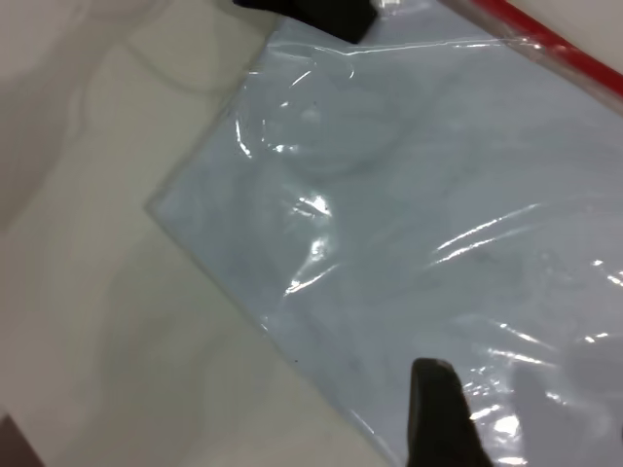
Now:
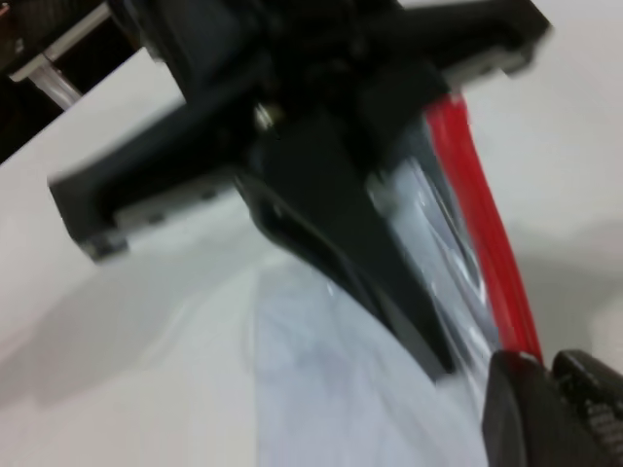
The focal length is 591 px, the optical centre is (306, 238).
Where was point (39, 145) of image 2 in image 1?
out of view
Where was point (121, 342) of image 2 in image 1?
[89, 213]
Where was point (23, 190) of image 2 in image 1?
out of view
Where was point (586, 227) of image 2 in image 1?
out of view
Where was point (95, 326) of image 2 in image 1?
[53, 208]
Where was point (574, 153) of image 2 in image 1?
out of view
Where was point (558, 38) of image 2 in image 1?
out of view
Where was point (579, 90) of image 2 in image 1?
out of view
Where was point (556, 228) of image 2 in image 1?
out of view
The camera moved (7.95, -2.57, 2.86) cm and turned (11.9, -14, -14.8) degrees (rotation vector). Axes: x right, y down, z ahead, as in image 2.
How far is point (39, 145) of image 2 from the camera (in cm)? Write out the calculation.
In image 1: out of view, so can't triangulate
Depth ≈ 62.9 cm
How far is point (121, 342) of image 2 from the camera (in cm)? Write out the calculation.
In image 1: (89, 213)
Lens distortion: small
Without the rotation = (89, 213) rotated by (-11.9, 14, 14.8) degrees = (238, 300)
Parallax in x = 238 − 121 = 117 px
Pixels from centre = 238 − 306 = -68 px
Depth = (focal length × move right − pixels from centre × move ahead) / parallax = (591 × 7.95 − (-68) × 2.86) / 117 = (4698.45 − (-194.48)) / 117 = 4892.93 / 117 = 41.8 cm
